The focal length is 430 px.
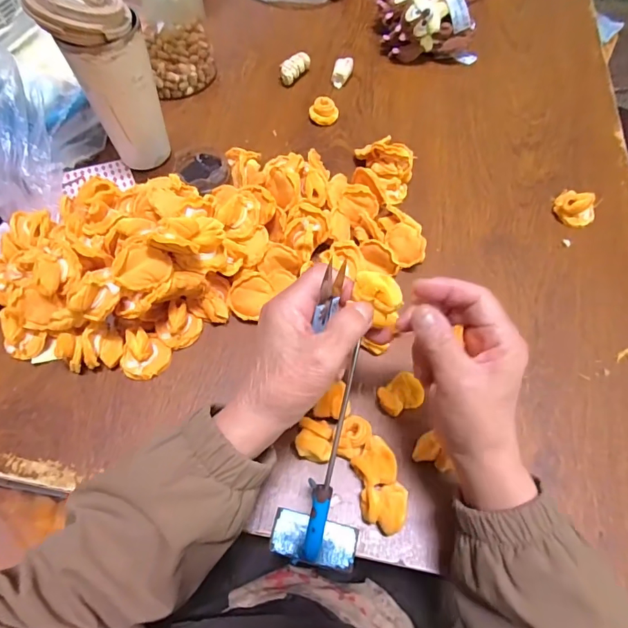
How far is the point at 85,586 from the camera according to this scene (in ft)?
0.869

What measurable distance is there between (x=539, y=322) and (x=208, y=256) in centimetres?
34.3

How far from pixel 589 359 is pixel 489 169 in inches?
10.52

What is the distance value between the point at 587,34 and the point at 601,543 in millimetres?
773

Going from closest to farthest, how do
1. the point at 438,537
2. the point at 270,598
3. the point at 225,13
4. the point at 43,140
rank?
the point at 438,537
the point at 270,598
the point at 43,140
the point at 225,13

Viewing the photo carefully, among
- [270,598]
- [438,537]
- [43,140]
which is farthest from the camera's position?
[43,140]

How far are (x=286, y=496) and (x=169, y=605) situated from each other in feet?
0.405

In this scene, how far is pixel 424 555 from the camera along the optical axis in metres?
0.347

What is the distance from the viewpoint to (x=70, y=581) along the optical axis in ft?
0.872

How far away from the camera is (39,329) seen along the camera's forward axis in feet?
1.341

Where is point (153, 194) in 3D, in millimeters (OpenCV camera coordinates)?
(-154, -115, 414)

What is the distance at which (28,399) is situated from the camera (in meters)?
0.401

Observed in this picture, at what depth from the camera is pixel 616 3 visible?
203.5 cm

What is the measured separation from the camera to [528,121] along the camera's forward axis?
23.67 inches

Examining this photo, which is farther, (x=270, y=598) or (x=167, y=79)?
(x=167, y=79)

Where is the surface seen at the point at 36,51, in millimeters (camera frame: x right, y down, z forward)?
(-398, -376, 618)

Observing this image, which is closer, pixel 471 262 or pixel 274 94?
pixel 471 262

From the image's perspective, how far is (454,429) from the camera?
0.264 metres

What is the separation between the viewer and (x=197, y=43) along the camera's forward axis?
600 millimetres

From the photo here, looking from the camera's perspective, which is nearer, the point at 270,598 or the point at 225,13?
the point at 270,598

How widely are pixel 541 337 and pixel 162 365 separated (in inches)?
14.96

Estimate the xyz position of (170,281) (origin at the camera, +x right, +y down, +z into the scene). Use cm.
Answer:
(-13.0, -2.9, 38.9)

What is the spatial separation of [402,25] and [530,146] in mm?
255
